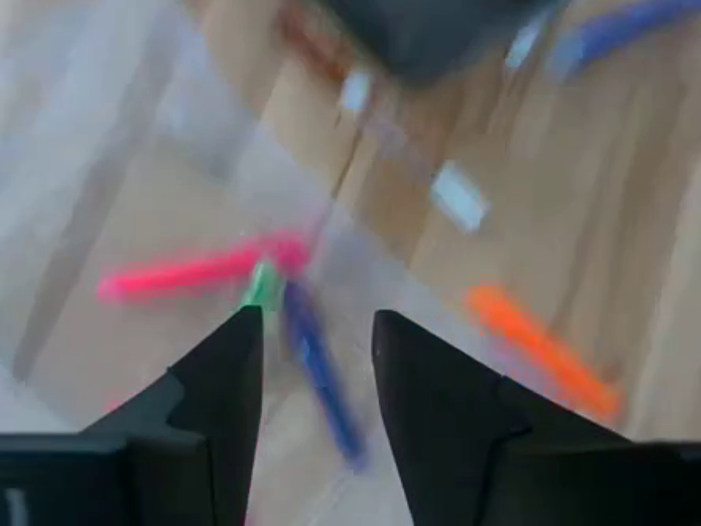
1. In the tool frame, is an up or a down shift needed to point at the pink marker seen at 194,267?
Down
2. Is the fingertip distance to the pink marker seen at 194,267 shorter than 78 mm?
No
